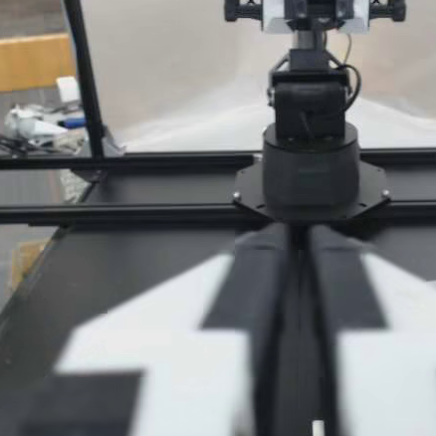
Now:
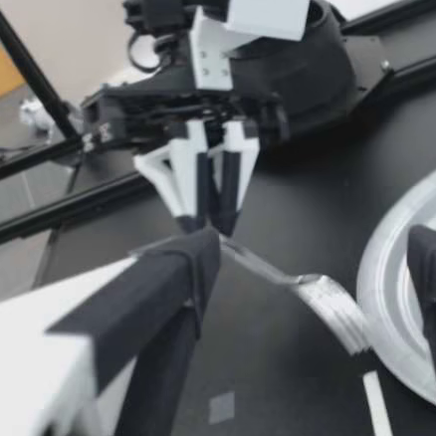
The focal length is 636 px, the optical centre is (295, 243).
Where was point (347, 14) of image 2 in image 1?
[362, 143]
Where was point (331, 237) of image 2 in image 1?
[311, 309]
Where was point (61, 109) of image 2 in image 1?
[99, 130]
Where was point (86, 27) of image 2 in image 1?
[146, 74]
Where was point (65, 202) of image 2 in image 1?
[82, 208]
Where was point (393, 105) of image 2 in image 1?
[383, 226]
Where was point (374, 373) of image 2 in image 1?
[325, 419]
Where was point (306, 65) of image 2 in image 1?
[327, 170]
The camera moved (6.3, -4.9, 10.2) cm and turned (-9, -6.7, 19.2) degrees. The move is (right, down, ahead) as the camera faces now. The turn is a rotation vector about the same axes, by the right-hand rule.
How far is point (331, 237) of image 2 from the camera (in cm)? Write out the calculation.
Match in image 1: (311, 309)
Lens distortion: small
Corrected for the turn = (311, 309) rotated by (9, 6.7, -19.2) degrees = (389, 189)
Parallax in x = 389 - 331 = 58 px
Pixels from centre = 389 - 295 = 94 px
Depth = (focal length * move right - pixels from centre * move ahead) / parallax = (636 * 6.3 - 94 * 10.2) / 58 = (4006.8 - 958.8) / 58 = 3048 / 58 = 52.6 cm
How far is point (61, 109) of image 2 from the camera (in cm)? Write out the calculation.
Match in image 1: (99, 130)
Lens distortion: small
Corrected for the turn = (99, 130) rotated by (9, 6.7, -19.2) degrees = (129, 90)
Parallax in x = 129 - 61 = 68 px
Pixels from centre = 129 - 295 = -166 px
Depth = (focal length * move right - pixels from centre * move ahead) / parallax = (636 * 6.3 - (-166) * 10.2) / 68 = (4006.8 - (-1693.2)) / 68 = 5700 / 68 = 83.8 cm
